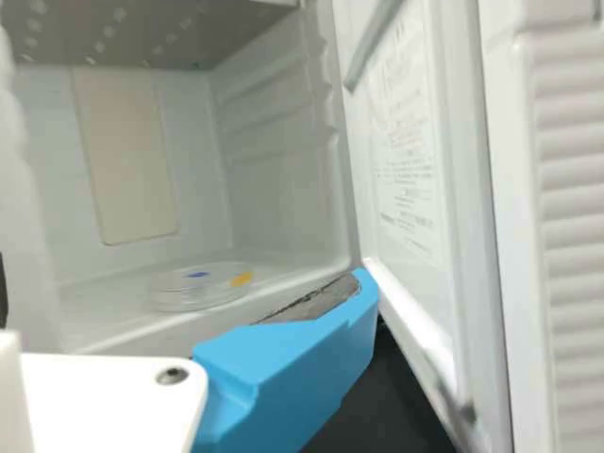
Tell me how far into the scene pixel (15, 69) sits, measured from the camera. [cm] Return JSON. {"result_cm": 48.6}
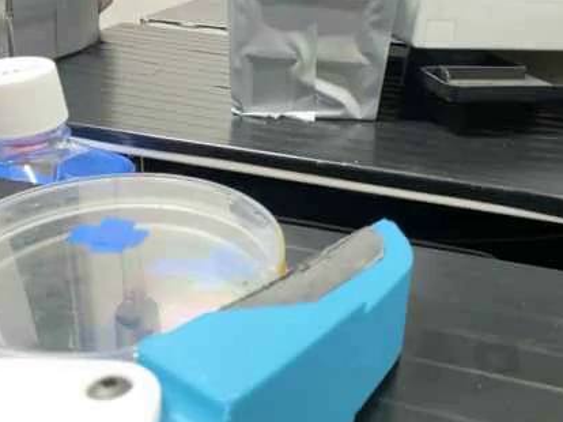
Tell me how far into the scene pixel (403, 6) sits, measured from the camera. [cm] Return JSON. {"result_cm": 34.3}
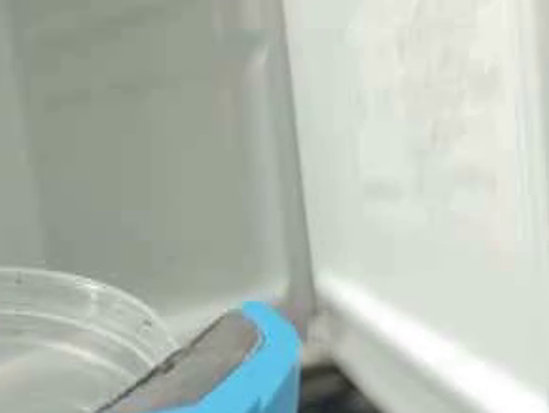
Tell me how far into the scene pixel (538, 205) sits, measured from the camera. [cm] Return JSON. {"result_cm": 19.2}
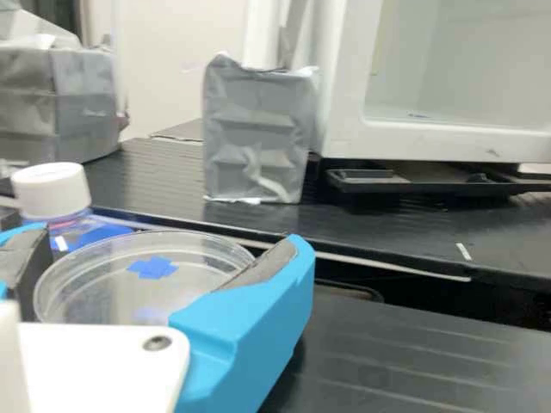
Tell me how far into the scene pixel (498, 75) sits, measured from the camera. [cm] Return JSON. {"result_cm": 51.4}
